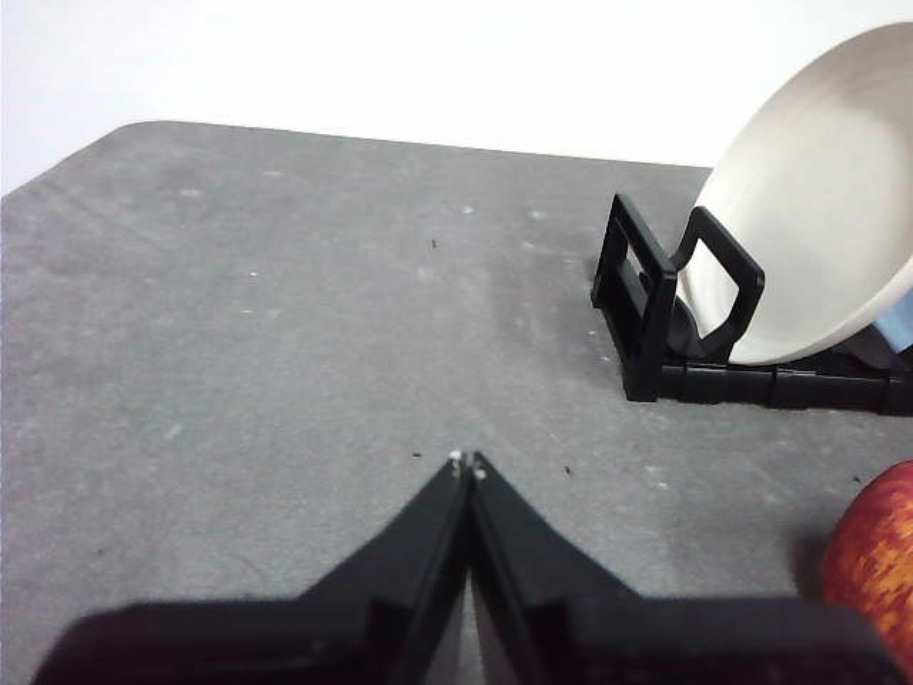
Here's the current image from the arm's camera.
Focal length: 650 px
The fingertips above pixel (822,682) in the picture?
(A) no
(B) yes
(B)
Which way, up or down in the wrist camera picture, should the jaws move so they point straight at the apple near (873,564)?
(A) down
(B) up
(A)
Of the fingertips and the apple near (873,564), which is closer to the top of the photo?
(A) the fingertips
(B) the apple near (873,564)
(A)
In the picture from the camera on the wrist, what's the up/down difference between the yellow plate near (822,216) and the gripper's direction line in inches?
0.3 in up
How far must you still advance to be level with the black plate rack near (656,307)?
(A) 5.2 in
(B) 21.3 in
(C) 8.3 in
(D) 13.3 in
(C)
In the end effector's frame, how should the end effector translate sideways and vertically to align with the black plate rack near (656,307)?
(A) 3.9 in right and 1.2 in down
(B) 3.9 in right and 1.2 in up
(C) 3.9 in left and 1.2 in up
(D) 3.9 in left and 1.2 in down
(A)
